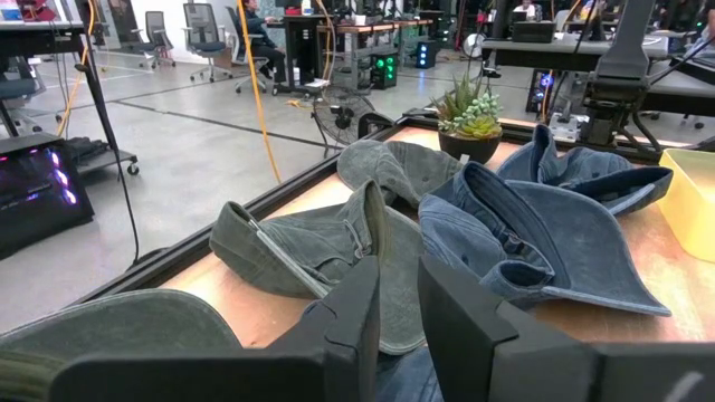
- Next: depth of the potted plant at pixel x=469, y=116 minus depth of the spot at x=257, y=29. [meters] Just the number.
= -4.50
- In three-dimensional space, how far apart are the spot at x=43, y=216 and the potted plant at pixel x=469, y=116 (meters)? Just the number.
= 2.22
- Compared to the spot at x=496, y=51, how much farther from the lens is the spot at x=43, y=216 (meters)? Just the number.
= 0.72
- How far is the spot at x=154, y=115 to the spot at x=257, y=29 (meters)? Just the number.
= 1.97
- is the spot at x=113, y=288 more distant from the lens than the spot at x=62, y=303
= Nope.
